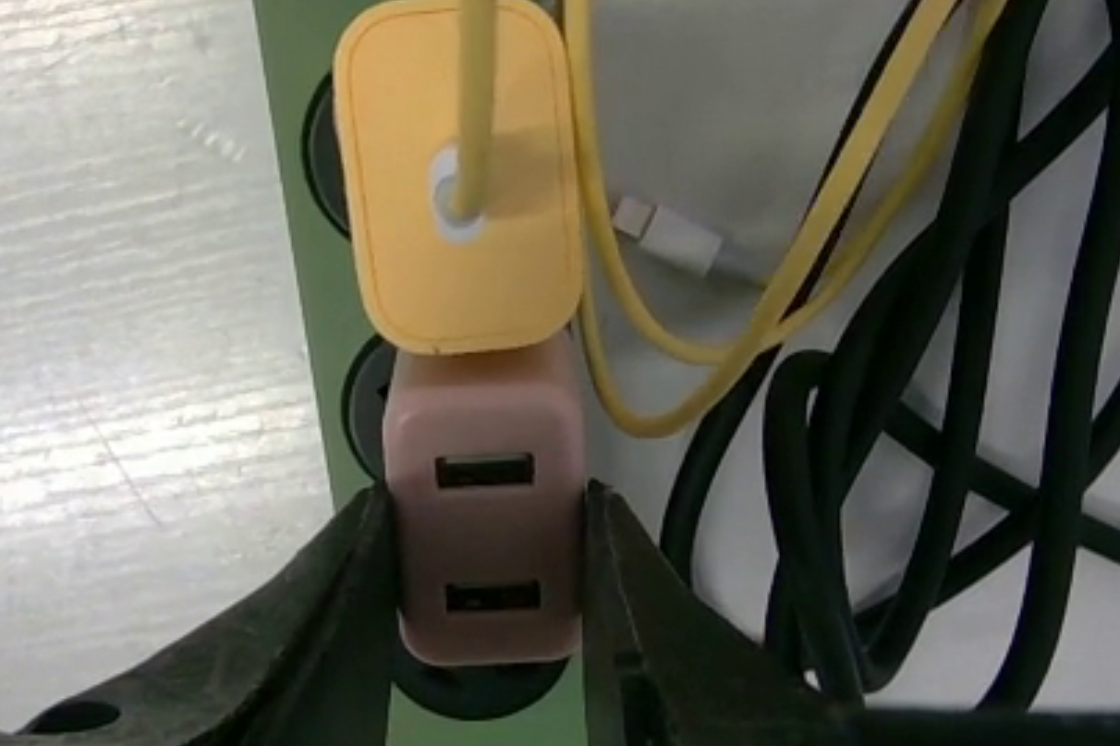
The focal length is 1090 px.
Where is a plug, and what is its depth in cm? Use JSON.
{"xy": [486, 453], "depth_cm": 13.7}
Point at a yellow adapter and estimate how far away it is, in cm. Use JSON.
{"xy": [480, 287], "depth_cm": 13.1}
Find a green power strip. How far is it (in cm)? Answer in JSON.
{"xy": [456, 719], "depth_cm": 20.8}
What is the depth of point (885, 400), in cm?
18.8
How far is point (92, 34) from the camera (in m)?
0.194
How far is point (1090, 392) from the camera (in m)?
0.190
